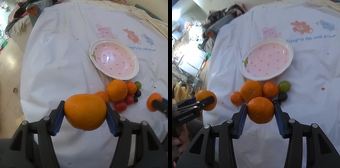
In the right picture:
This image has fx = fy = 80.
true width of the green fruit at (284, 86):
3.3 cm
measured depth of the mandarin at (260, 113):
10.5 cm
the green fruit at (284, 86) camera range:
19.6 cm
